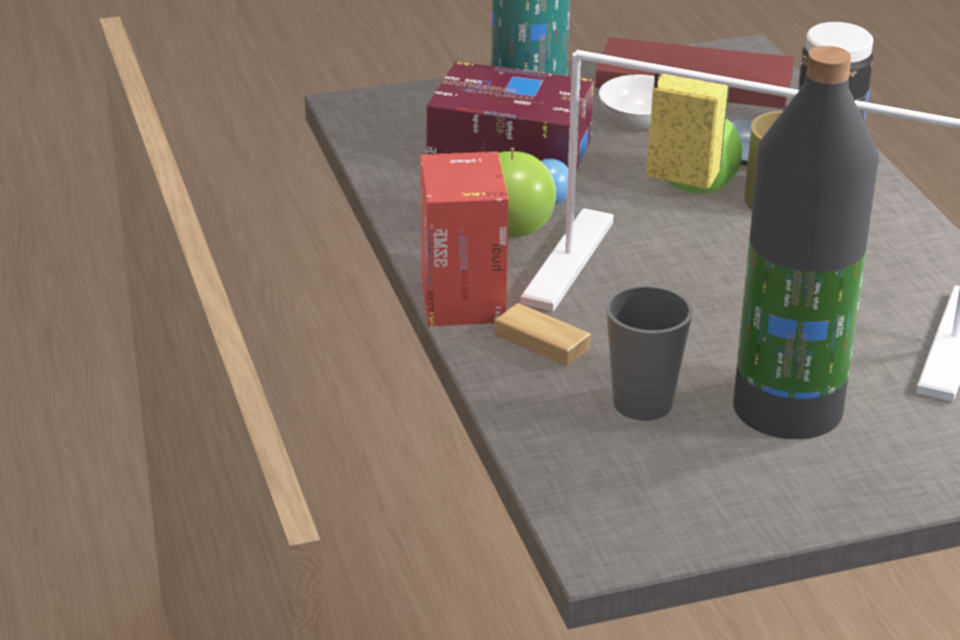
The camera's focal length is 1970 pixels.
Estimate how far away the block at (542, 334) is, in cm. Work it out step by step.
Real span ≈ 7.9 cm
Edges: (500, 316), (584, 352)
Apparent span = √((584 - 500)² + (352 - 316)²) = 91 px
Distance = focal length · real span / apparent span = 1970 · 7.9 / 91 = 171.0 cm
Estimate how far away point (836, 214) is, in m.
1.428
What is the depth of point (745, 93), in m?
2.003
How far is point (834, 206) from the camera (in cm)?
142.3
